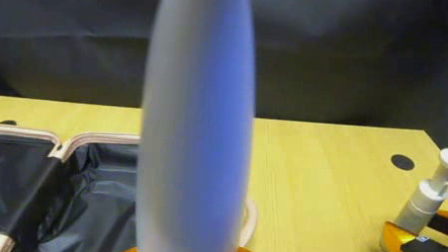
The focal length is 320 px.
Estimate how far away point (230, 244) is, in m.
0.084
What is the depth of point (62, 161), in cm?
41.3
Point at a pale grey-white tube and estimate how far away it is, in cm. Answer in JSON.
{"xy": [198, 74], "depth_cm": 6.7}
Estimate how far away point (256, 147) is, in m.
0.574
